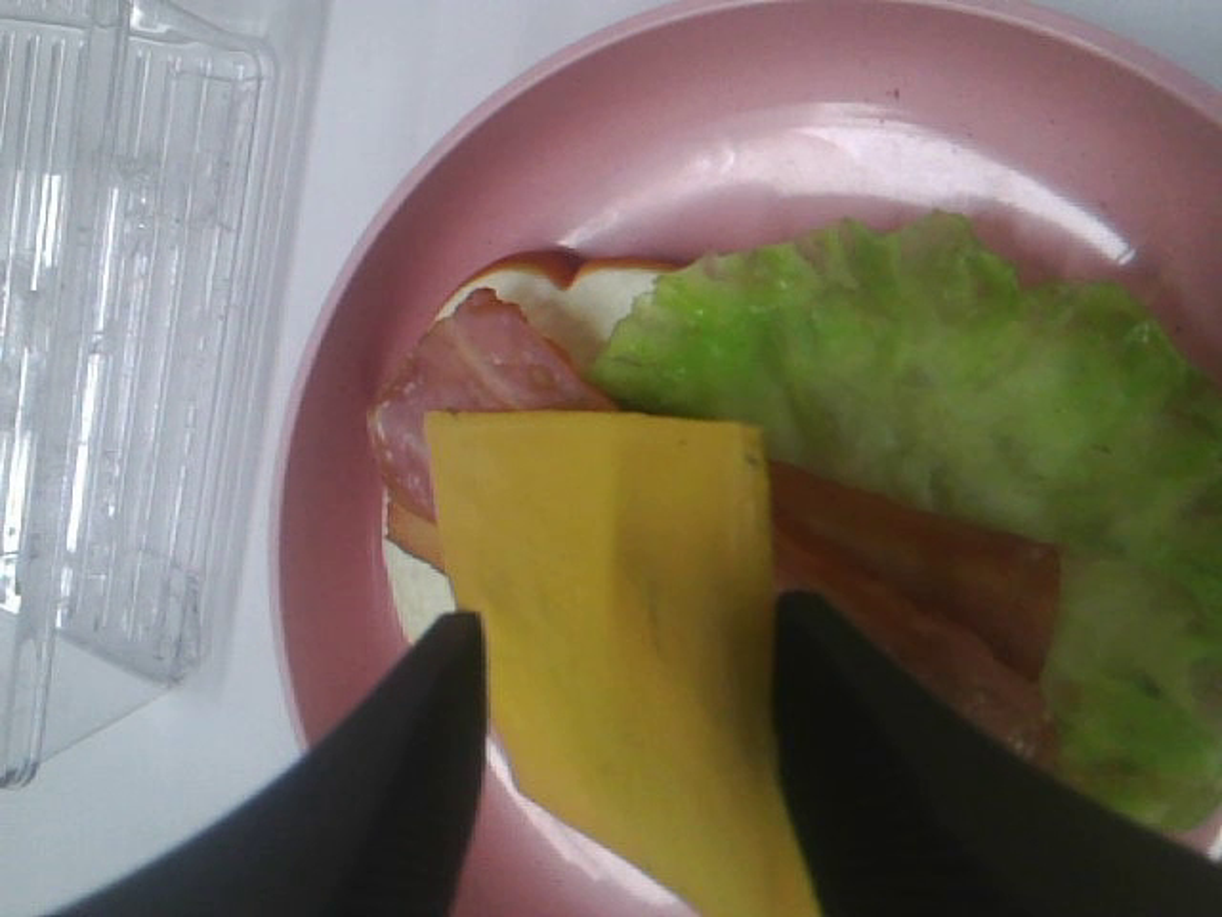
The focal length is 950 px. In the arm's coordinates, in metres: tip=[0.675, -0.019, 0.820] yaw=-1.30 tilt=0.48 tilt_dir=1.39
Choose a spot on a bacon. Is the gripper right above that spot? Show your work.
Bacon: pixel (482, 362)
Going straight down, the gripper lands at: (635, 650)
Gap right in the image ~ -0.047 m
Gap up in the image ~ 0.033 m
Image right, in the arm's axes = (cos(yaw), sin(yaw)) = (cos(-1.30), sin(-1.30)) = (0.267, -0.964)
Image up, in the arm's axes = (-sin(yaw), cos(yaw)) = (0.964, 0.267)
Move = gap right * image right + gap up * image up = -0.047 * (0.267, -0.964) + 0.033 * (0.964, 0.267) = (0.019, 0.054) m
Target = tip + move = (0.675, -0.019) + (0.019, 0.054) = (0.694, 0.035) m
Distance to move = sqrt(0.019**2 + 0.054**2) = 0.057 m
Lined up (within 0.02 m)? 0.057 >= 0.02, so no
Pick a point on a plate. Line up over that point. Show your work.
Plate: pixel (697, 128)
Going straight down, the gripper lands at: (635, 650)
Gap right in the image ~ -0.015 m (measured in the arm's xy plane; from this camera angle, the point appears right of the landing spot)
Gap up in the image ~ 0.076 m
Image right, in the arm's axes = (cos(yaw), sin(yaw)) = (cos(-1.30), sin(-1.30)) = (0.267, -0.964)
Image up, in the arm's axes = (-sin(yaw), cos(yaw)) = (0.964, 0.267)
Move = gap right * image right + gap up * image up = -0.015 * (0.267, -0.964) + 0.076 * (0.964, 0.267) = (0.069, 0.035) m
Target = tip + move = (0.675, -0.019) + (0.069, 0.035) = (0.744, 0.016) m
Distance to move = sqrt(0.069**2 + 0.035**2) = 0.077 m
Lined up before the move (within 0.02 m)? 0.077 >= 0.02, so no
